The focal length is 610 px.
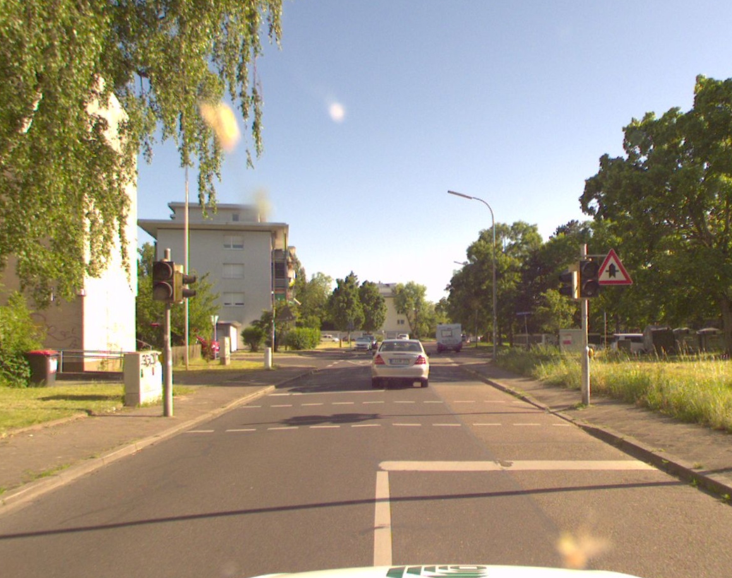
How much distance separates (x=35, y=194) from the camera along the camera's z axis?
10855 millimetres

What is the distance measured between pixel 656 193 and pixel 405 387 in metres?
15.0

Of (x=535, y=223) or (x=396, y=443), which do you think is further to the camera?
(x=535, y=223)

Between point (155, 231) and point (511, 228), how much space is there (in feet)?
110

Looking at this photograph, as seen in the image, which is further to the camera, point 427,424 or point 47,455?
point 427,424

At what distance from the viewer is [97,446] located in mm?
9025

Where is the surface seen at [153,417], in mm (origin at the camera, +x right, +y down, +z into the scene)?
(-4039, 2487, 12198)

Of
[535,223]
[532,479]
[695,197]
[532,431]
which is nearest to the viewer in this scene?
[532,479]

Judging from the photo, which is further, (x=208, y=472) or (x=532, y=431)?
(x=532, y=431)

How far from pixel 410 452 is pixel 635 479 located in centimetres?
285

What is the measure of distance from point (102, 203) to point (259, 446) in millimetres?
6922

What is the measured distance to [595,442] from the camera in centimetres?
847

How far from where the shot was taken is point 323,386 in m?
19.5

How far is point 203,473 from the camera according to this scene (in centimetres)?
723

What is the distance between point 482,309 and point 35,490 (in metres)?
53.6

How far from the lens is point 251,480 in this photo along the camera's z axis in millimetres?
6587

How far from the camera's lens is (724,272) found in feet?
77.2

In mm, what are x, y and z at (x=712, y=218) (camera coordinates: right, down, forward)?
(18644, -3746, 31414)

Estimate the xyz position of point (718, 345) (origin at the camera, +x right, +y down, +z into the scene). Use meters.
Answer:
(20.00, 3.13, 32.54)

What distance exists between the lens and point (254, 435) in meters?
9.93

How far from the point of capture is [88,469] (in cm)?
762

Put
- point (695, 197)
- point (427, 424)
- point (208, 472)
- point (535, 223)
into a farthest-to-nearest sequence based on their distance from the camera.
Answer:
point (535, 223)
point (695, 197)
point (427, 424)
point (208, 472)

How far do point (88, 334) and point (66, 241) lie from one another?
13251 mm
